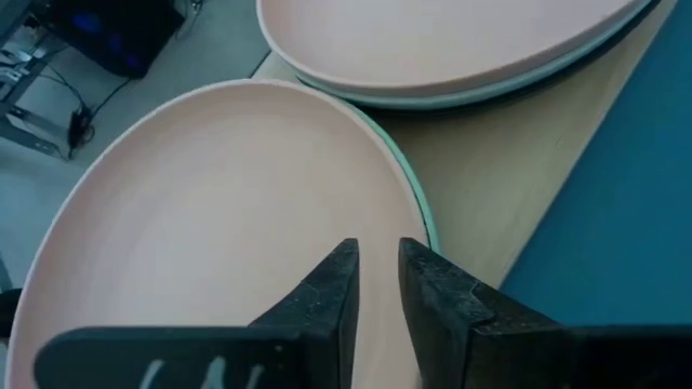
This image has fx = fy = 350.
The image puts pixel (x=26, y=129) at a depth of 2140 mm.
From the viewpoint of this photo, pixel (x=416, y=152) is 159 mm away.
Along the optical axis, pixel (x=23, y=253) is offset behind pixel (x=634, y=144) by 1588 mm.
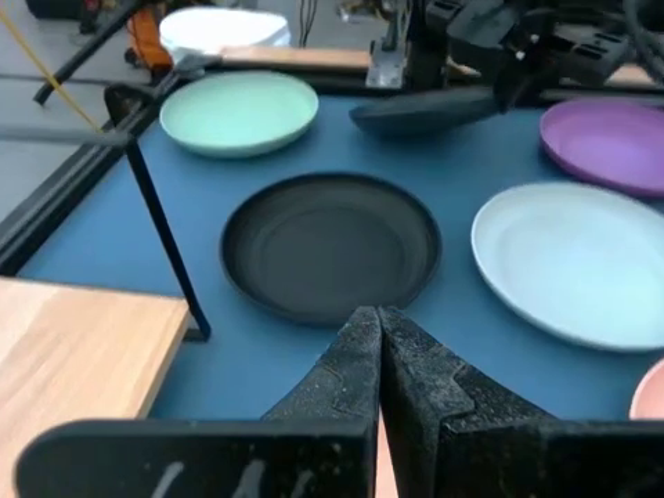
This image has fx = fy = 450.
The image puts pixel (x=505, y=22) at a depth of 339 mm.
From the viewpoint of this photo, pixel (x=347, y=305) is 368 mm away.
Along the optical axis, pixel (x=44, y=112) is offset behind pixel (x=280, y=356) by 2191 mm.
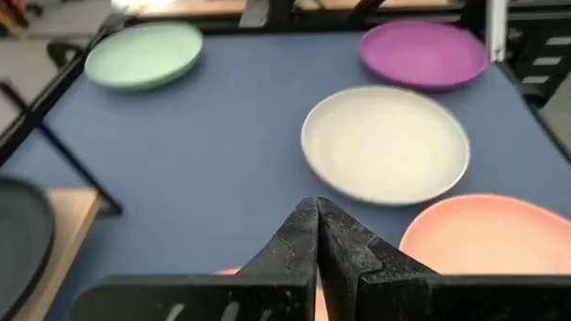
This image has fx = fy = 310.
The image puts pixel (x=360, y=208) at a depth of 333 mm.
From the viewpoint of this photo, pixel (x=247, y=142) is 413 mm away.
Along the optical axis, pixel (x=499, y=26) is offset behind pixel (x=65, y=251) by 247 mm.
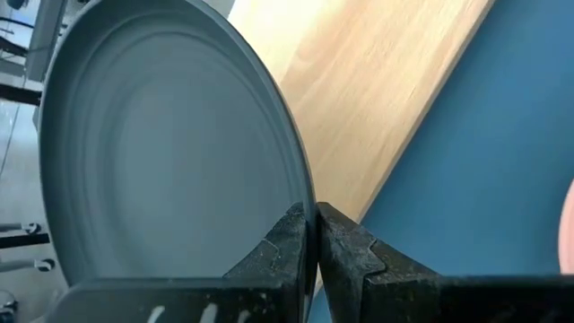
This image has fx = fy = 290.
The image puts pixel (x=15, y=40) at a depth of 2055 mm.
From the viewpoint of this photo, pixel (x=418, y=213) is 195 mm away.
